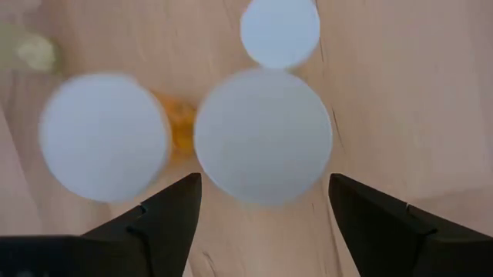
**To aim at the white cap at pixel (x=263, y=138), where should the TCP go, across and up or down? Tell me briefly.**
It needs 0.2 in to the left and 1.1 in up.

